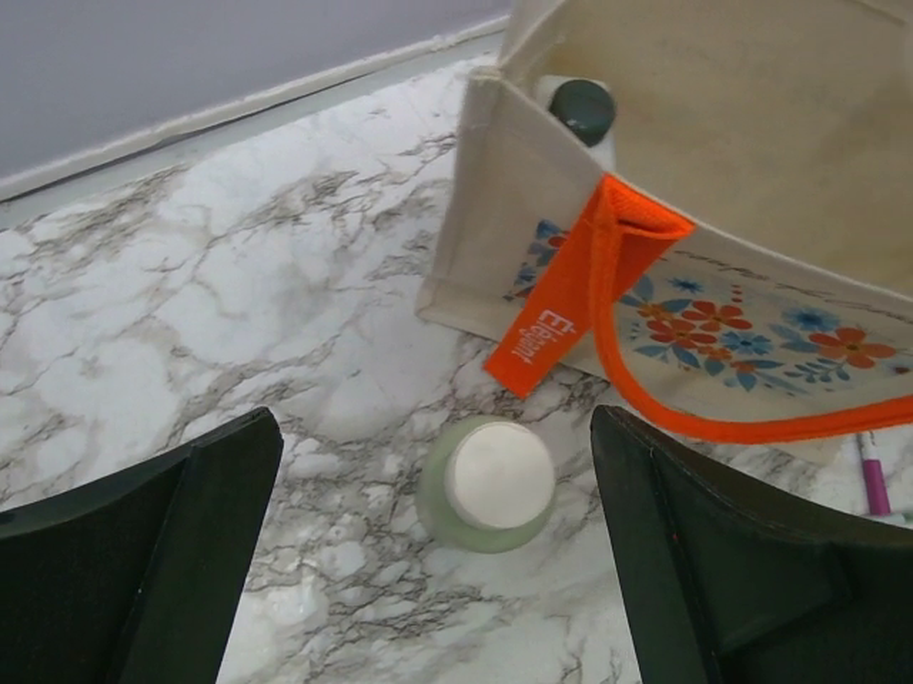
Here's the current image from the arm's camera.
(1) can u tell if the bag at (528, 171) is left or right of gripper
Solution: That's right.
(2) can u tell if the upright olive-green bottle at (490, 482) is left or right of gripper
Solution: That's right.
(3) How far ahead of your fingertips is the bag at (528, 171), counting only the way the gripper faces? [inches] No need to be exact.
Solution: Something like 5 in.
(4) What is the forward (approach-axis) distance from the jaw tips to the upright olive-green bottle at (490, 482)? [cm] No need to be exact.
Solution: That'd be 3 cm.
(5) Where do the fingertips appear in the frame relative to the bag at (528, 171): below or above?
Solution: The fingertips appear below the bag at (528, 171) in the frame.
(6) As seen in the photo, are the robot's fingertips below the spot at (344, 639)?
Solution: No.
